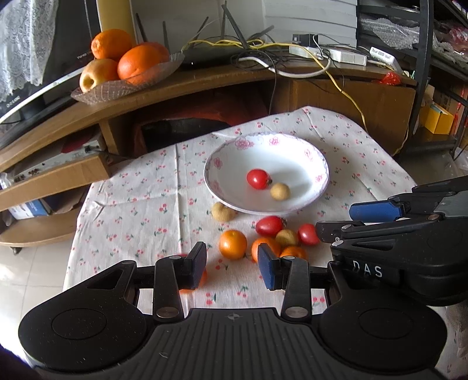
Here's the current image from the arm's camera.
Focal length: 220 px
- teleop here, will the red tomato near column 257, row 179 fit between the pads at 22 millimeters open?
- No.
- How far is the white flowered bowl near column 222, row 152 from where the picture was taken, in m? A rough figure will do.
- Maybe 0.36 meters.
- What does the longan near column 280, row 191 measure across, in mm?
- Roughly 28 millimeters.
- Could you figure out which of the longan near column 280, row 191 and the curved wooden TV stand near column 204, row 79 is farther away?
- It's the curved wooden TV stand.
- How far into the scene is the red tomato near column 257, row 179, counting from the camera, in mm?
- Maybe 302 millimeters.
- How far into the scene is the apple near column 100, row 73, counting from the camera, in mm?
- About 289 millimeters.
